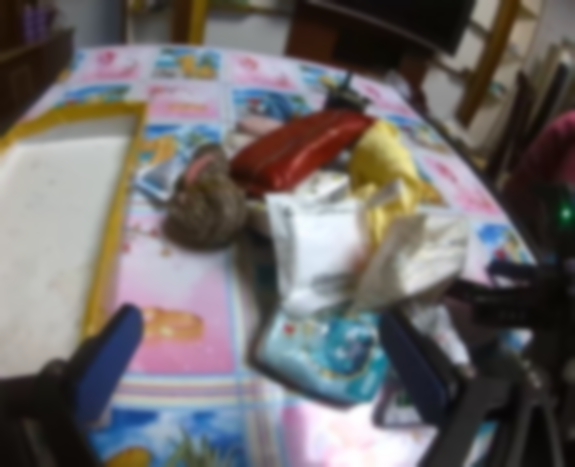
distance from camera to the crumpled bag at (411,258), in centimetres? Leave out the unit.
15.1
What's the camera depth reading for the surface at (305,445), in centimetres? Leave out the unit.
12.6
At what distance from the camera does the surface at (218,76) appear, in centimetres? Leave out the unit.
43.7
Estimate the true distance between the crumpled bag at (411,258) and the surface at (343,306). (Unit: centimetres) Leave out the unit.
5.0
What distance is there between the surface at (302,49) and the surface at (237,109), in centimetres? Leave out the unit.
141.3
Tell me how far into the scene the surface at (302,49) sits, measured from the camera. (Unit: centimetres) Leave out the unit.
142.2
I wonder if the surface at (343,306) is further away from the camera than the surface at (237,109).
No.
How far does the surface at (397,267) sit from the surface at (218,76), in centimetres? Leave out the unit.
44.9
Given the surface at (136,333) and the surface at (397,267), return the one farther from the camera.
surface at (397,267)
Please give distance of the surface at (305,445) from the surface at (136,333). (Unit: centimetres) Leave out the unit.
11.0
